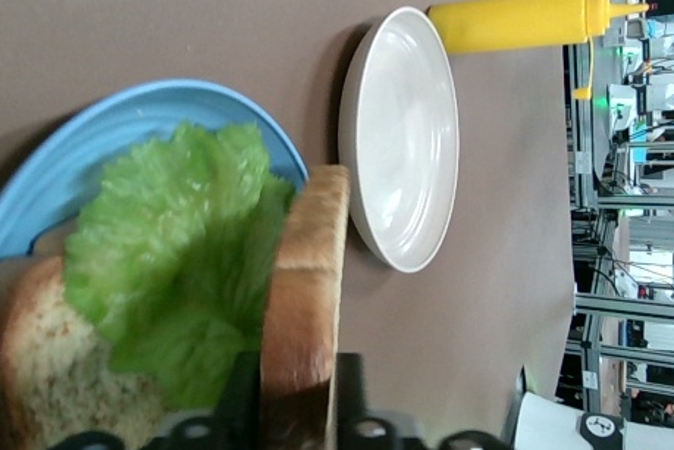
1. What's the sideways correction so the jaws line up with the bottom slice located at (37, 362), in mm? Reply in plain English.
The sideways correction needed to align the end effector with the bottom slice located at (37, 362) is 83 mm left.
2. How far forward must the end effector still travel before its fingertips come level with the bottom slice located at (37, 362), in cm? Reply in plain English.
The axial distance from the jaws to the bottom slice located at (37, 362) is 1.2 cm.
